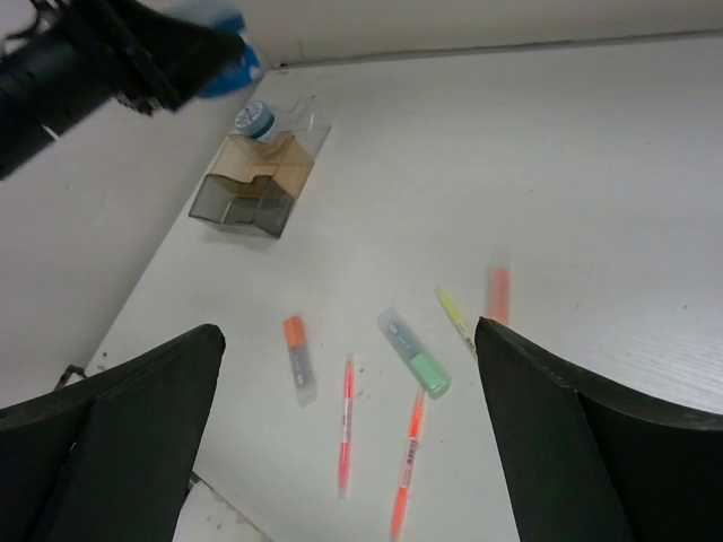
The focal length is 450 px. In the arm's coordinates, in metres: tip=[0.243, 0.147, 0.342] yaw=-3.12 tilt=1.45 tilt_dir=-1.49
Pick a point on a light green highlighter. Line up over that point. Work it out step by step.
Light green highlighter: pixel (425, 367)
Spot straight below the gripper: (533, 466)
Error right in the picture ≈ -0.087 m
Error up in the picture ≈ 0.102 m
Picture right, in the arm's axes = (cos(yaw), sin(yaw)) = (cos(-3.12), sin(-3.12)) = (-1.000, -0.022)
Picture up, in the arm's axes = (-sin(yaw), cos(yaw)) = (0.022, -1.000)
Move = error right × picture right + error up × picture up = -0.087 × (-1.000, -0.022) + 0.102 × (0.022, -1.000) = (0.089, -0.100) m
Target = tip + move = (0.243, 0.147) + (0.089, -0.100) = (0.332, 0.047) m
Distance to move = √(0.089² + (-0.100)²) = 0.134 m
Lined up before the move (within 0.02 m)? 0.134 ≥ 0.02, so no
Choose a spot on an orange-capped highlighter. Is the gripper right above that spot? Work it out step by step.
Orange-capped highlighter: pixel (305, 383)
Spot straight below the gripper: (533, 466)
Error right in the picture ≈ -0.248 m
Error up in the picture ≈ 0.115 m
Picture right, in the arm's axes = (cos(yaw), sin(yaw)) = (cos(-3.12), sin(-3.12)) = (-1.000, -0.022)
Picture up, in the arm's axes = (-sin(yaw), cos(yaw)) = (0.022, -1.000)
Move = error right × picture right + error up × picture up = -0.248 × (-1.000, -0.022) + 0.115 × (0.022, -1.000) = (0.251, -0.110) m
Target = tip + move = (0.243, 0.147) + (0.251, -0.110) = (0.494, 0.037) m
Distance to move = √(0.251² + (-0.110)²) = 0.274 m
Lined up (within 0.02 m)? 0.274 ≥ 0.02, so no
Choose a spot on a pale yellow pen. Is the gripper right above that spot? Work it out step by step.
Pale yellow pen: pixel (455, 316)
Spot straight below the gripper: (533, 466)
Error right in the picture ≈ -0.050 m
Error up in the picture ≈ 0.155 m
Picture right, in the arm's axes = (cos(yaw), sin(yaw)) = (cos(-3.12), sin(-3.12)) = (-1.000, -0.022)
Picture up, in the arm's axes = (-sin(yaw), cos(yaw)) = (0.022, -1.000)
Move = error right × picture right + error up × picture up = -0.050 × (-1.000, -0.022) + 0.155 × (0.022, -1.000) = (0.053, -0.154) m
Target = tip + move = (0.243, 0.147) + (0.053, -0.154) = (0.296, -0.007) m
Distance to move = √(0.053² + (-0.154)²) = 0.163 m
Lined up (within 0.02 m)? 0.163 ≥ 0.02, so no
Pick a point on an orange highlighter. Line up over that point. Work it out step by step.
Orange highlighter: pixel (400, 507)
Spot straight below the gripper: (533, 466)
Error right in the picture ≈ -0.132 m
Error up in the picture ≈ -0.026 m
Picture right, in the arm's axes = (cos(yaw), sin(yaw)) = (cos(-3.12), sin(-3.12)) = (-1.000, -0.022)
Picture up, in the arm's axes = (-sin(yaw), cos(yaw)) = (0.022, -1.000)
Move = error right × picture right + error up × picture up = -0.132 × (-1.000, -0.022) + (-0.026) × (0.022, -1.000) = (0.131, 0.029) m
Target = tip + move = (0.243, 0.147) + (0.131, 0.029) = (0.374, 0.176) m
Distance to move = √(0.131² + 0.029²) = 0.134 m
Lined up before the move (within 0.02 m)? 0.134 ≥ 0.02, so no
